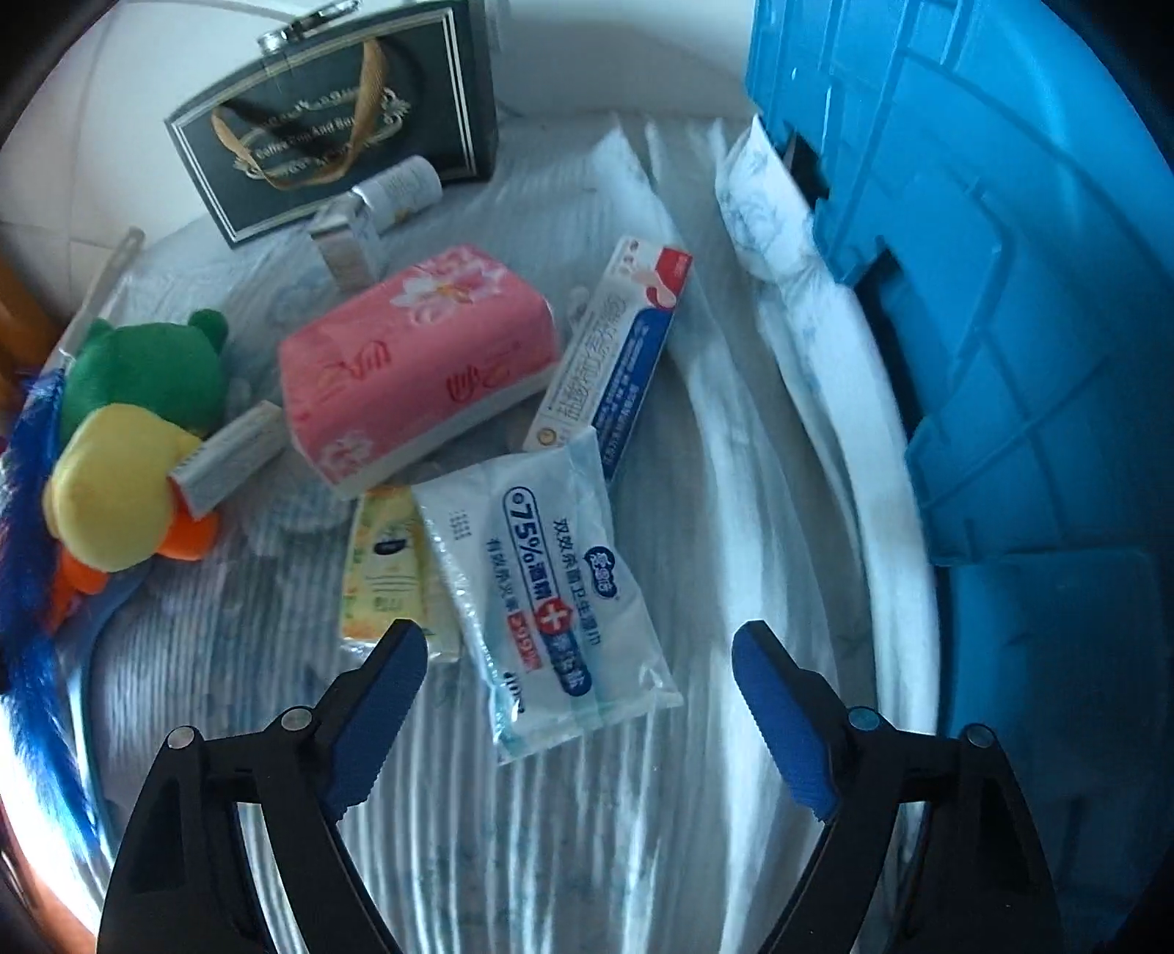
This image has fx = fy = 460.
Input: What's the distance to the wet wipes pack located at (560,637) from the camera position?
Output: 13.7 centimeters
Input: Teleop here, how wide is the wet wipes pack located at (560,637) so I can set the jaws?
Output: 5.6 centimeters
